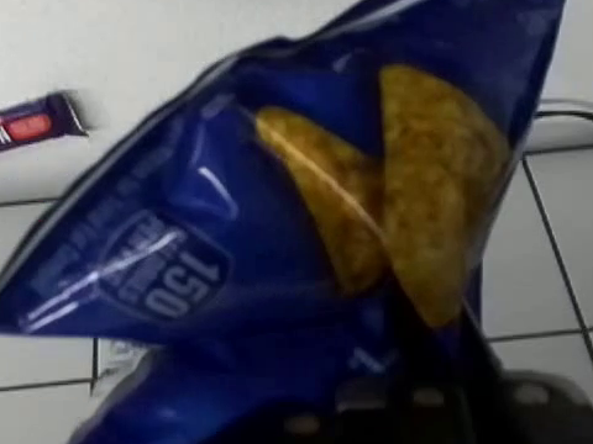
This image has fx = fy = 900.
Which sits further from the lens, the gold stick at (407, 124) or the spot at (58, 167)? This photo doesn't show any gold stick.
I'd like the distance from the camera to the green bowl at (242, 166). This photo doesn't show any green bowl.
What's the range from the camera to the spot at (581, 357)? 29 inches.
